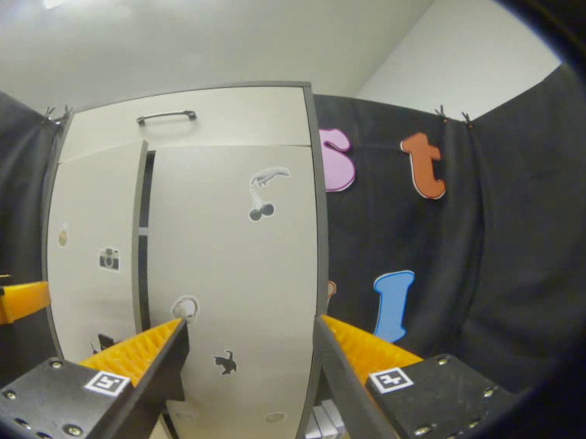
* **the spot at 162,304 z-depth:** 300 mm.
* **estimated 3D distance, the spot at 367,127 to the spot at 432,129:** 295 mm.
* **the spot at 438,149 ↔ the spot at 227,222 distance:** 829 mm.
